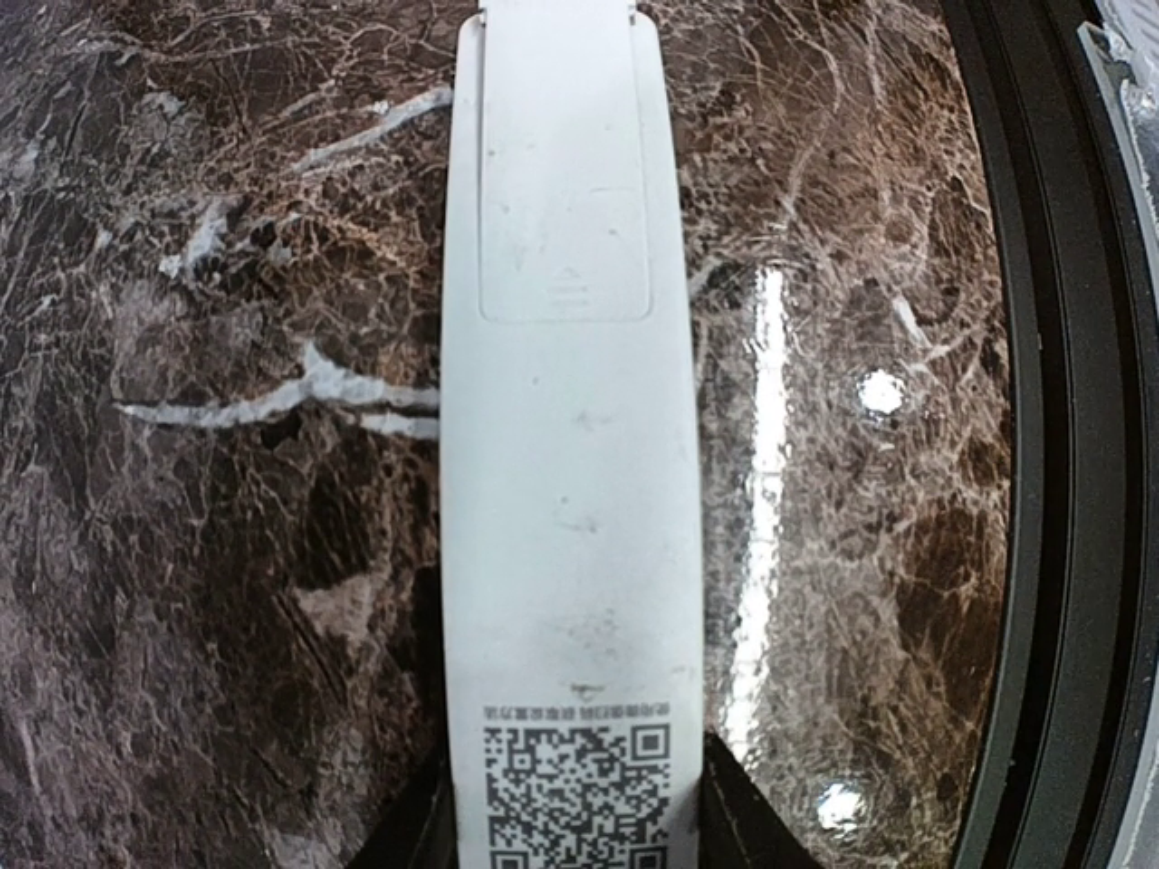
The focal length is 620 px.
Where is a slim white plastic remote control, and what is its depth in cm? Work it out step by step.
Pixel: (571, 469)
Opposite edges: (441, 436), (696, 432)
Span in pixels = sqrt((696 - 441)**2 + (436 - 432)**2) = 255 px
Actual span ~ 3.4 cm
Depth = focal length * actual span / span in pixels = 620 * 3.4 / 255 = 8.3 cm
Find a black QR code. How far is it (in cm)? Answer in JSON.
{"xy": [574, 795], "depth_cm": 7.5}
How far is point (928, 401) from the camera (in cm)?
10.5
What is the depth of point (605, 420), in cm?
8.2
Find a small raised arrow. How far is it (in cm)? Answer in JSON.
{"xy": [571, 286], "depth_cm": 8.4}
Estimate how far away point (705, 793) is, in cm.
7.5
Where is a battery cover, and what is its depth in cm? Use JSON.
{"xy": [564, 181], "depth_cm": 8.6}
